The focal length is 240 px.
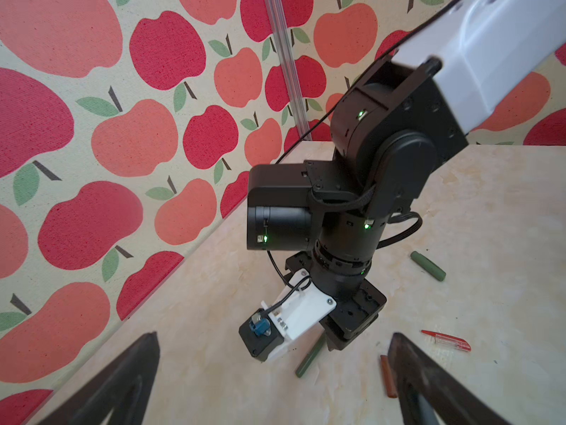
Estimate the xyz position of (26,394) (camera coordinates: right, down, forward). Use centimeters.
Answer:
(-48.3, 31.9, 43.1)

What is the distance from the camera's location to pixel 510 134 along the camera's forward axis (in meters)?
0.595

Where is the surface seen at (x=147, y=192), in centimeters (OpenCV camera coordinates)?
(-32.0, -4.3, 54.5)

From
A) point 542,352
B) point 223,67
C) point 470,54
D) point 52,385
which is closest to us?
point 470,54

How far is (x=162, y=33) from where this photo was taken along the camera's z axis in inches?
20.40

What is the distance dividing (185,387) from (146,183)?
398 mm

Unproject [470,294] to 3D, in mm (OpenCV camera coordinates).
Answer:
(269, 110, 357)

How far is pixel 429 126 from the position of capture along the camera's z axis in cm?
15.4

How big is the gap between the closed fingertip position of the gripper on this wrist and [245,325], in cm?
15.7

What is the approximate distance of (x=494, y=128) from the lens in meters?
0.607

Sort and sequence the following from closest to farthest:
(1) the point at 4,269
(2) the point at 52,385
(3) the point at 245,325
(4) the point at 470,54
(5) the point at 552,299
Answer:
(4) the point at 470,54 → (3) the point at 245,325 → (5) the point at 552,299 → (1) the point at 4,269 → (2) the point at 52,385

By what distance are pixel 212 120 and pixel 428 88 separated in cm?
60.3

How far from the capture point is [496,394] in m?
0.278

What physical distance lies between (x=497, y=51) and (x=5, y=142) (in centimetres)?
61.9

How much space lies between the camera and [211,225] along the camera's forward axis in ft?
2.266

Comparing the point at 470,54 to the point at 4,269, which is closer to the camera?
the point at 470,54

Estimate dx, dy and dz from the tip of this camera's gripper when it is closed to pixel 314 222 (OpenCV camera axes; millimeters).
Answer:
(30, -42, 99)

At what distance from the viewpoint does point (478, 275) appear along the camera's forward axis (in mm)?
373

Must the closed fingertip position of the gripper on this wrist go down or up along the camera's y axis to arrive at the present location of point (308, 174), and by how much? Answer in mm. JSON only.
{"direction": "up", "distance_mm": 79}

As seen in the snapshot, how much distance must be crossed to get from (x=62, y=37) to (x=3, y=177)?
248 millimetres

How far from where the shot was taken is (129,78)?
1.591 feet

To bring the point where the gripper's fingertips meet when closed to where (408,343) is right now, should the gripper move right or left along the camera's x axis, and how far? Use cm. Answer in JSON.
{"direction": "right", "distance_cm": 4.9}

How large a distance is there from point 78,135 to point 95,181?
3.36 inches

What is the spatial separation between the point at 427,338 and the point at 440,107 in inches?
11.92

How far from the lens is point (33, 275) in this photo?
16.30 inches

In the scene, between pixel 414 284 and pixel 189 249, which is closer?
pixel 414 284

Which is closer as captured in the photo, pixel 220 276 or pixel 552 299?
pixel 552 299
